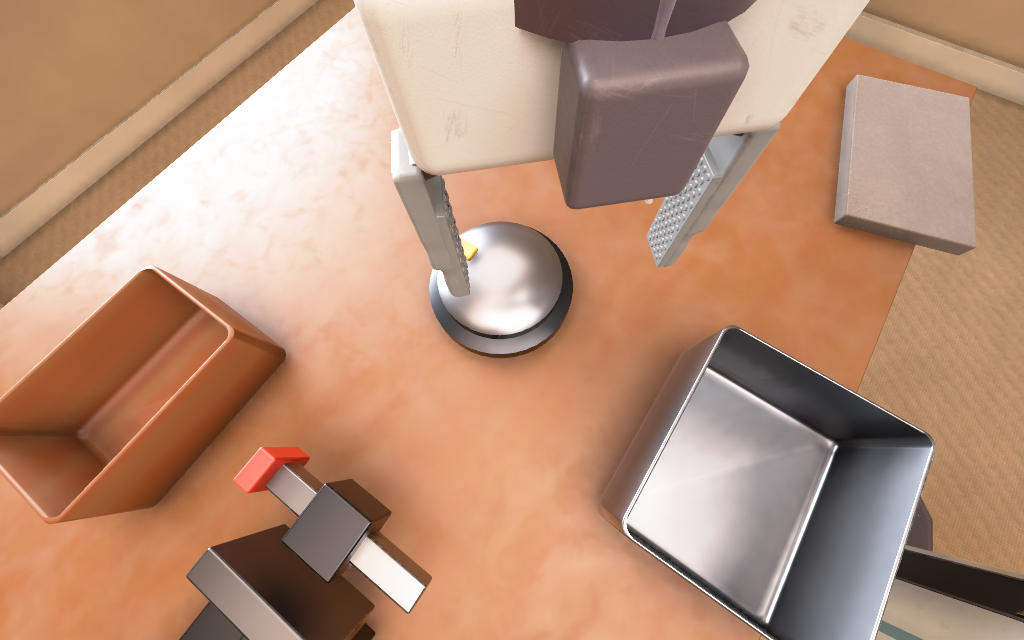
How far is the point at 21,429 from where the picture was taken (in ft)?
1.06

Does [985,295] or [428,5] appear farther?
[985,295]

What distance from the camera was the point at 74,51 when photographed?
1.24 metres

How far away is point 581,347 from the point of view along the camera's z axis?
0.39 meters

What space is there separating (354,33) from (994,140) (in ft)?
7.31

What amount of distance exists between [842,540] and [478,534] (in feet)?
0.94

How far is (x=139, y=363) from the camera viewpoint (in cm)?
38.1

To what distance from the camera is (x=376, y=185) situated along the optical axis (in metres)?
0.46

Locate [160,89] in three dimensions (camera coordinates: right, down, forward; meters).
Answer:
(-1.369, -0.898, 1.465)

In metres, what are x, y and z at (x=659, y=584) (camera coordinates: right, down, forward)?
(0.125, 0.224, 0.319)

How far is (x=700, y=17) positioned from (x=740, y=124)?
0.159ft

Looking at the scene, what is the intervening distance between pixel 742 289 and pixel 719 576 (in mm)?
273

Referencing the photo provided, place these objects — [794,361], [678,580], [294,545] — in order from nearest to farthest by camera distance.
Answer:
[294,545] → [794,361] → [678,580]

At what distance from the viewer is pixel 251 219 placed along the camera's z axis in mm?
447

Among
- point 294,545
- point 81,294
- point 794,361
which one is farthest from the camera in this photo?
point 81,294

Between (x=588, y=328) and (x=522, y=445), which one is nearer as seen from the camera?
(x=522, y=445)

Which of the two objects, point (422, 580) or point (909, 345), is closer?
point (422, 580)

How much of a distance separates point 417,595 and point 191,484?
262 millimetres

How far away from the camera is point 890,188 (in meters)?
0.42

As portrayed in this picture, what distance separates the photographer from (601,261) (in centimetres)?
41.9

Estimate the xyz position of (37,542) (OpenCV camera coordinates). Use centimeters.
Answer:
(-42.9, 20.1, 34.0)

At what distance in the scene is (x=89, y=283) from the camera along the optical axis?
0.42 metres

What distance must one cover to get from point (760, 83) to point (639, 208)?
1.187ft
